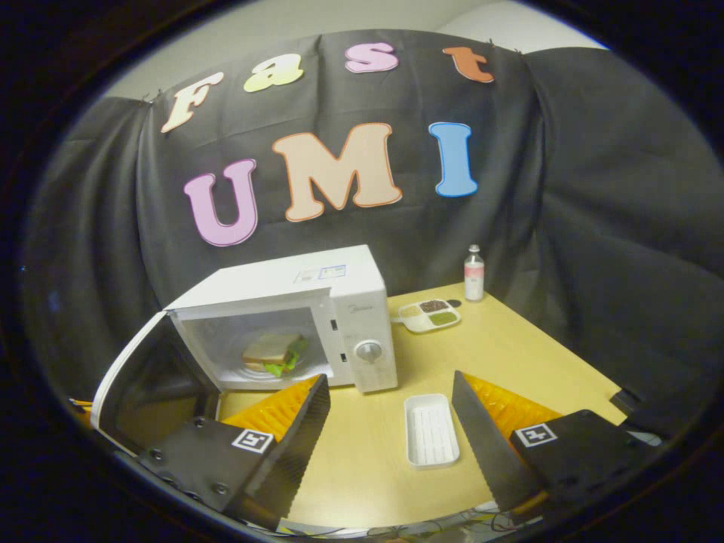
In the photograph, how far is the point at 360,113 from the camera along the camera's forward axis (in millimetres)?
621

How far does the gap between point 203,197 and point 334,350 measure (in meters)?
0.74

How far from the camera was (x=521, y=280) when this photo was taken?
2.793 feet

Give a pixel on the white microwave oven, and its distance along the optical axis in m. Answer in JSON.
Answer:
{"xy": [356, 302], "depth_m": 0.347}

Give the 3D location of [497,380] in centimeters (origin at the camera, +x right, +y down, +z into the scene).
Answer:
(26.0, 24.3, 37.3)

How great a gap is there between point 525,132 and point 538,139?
0.230 feet

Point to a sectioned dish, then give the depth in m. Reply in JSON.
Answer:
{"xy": [427, 314], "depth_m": 0.658}

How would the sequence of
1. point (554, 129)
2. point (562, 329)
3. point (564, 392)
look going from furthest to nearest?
point (562, 329) > point (554, 129) > point (564, 392)

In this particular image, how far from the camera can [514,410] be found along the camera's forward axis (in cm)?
7.6

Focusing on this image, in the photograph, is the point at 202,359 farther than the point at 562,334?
No

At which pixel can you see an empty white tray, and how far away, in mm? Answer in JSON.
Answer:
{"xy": [431, 430], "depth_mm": 298}

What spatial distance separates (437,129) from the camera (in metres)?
0.64

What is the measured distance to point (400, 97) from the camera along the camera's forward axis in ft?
1.97

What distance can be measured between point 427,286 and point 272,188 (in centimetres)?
65.4

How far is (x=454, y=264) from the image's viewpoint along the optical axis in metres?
0.83

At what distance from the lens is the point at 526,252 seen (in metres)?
0.82

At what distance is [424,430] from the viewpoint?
0.990 feet

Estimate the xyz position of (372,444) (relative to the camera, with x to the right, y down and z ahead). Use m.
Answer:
(0.007, 0.317, 0.296)

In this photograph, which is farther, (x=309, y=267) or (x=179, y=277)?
(x=179, y=277)

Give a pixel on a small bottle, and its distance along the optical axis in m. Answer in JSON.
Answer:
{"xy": [473, 273], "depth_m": 0.672}

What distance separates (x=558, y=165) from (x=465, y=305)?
702 millimetres
